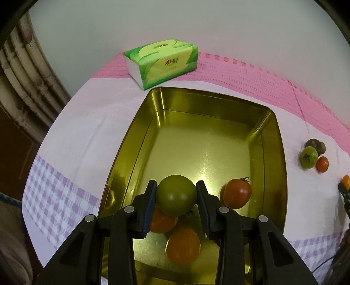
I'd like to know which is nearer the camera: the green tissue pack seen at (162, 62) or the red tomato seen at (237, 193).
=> the red tomato
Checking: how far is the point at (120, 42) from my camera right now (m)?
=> 0.331 m
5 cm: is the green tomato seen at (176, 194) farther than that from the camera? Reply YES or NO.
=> YES
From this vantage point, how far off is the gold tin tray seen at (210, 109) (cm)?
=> 18.5 cm
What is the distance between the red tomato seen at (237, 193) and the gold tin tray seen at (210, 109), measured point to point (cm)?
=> 12.0 cm
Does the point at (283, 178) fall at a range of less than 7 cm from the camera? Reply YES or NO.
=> NO
